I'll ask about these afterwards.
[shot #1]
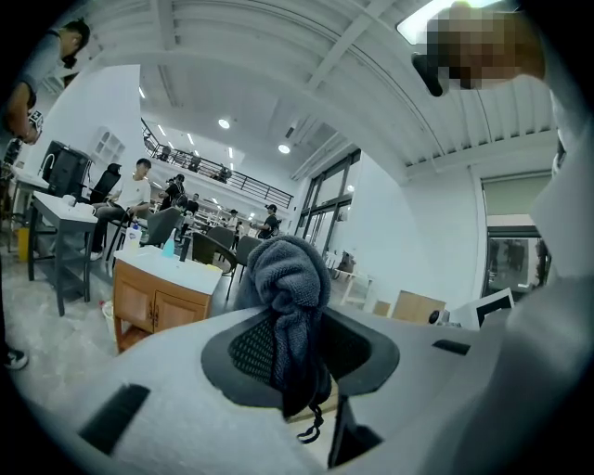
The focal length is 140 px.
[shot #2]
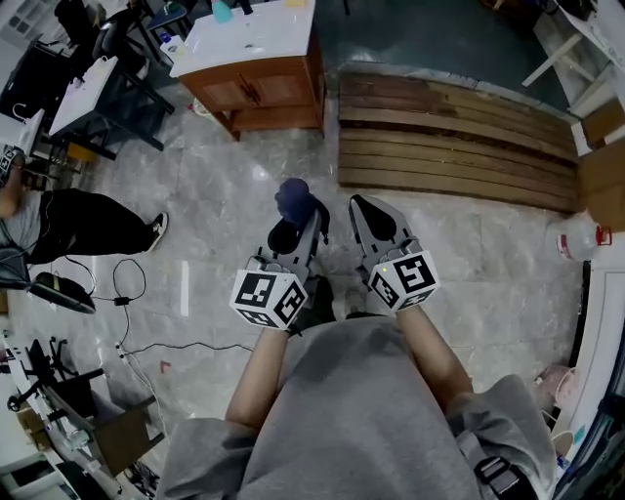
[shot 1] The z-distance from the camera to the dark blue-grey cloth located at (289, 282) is 0.07 m.
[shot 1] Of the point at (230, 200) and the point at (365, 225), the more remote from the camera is the point at (230, 200).
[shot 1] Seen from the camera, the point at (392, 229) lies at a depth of 2.02 m.
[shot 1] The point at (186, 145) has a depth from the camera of 4.47 m.
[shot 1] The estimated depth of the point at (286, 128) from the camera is 4.17 m.
